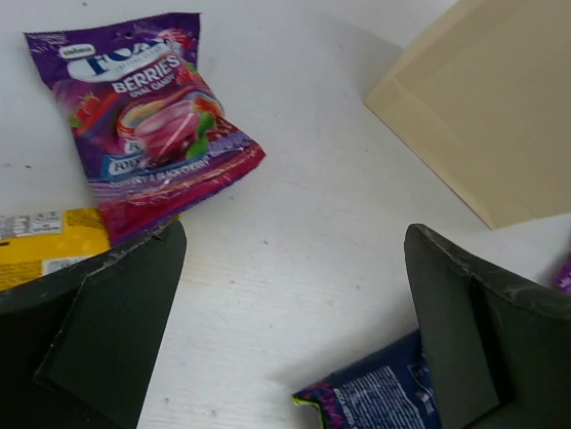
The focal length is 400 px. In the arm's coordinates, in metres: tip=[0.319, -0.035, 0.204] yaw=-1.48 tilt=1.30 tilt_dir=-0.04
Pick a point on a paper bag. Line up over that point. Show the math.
Paper bag: pixel (516, 95)
Where the gripper would land: (191, 290)
Error right in the picture ≈ 0.220 m
Error up in the picture ≈ 0.157 m
Picture right, in the arm's axes = (cos(yaw), sin(yaw)) = (cos(-1.48), sin(-1.48)) = (0.091, -0.996)
Picture up, in the arm's axes = (-sin(yaw), cos(yaw)) = (0.996, 0.091)
Move = error right × picture right + error up × picture up = 0.220 × (0.091, -0.996) + 0.157 × (0.996, 0.091) = (0.176, -0.205) m
New position = tip + move = (0.319, -0.035) + (0.176, -0.205) = (0.495, -0.240) m
Distance to move = √(0.176² + (-0.205)²) = 0.270 m
Lined up before the move (within 0.02 m)? 0.270 ≥ 0.02, so no
